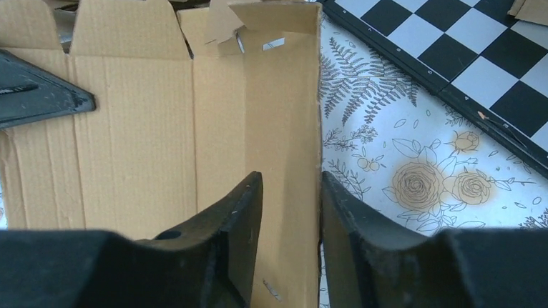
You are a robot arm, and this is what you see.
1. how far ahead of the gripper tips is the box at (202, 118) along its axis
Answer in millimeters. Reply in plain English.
The box at (202, 118) lies ahead of the gripper tips, along the gripper axis, by 93 millimeters.
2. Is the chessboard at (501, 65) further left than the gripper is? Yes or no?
no
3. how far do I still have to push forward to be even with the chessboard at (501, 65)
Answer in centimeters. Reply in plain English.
Depth-wise, along the approach, the chessboard at (501, 65) lies in front of the fingers by 12.8 centimeters.
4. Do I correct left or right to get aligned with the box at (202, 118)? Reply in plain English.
Relative to the end effector, the box at (202, 118) falls on the left.
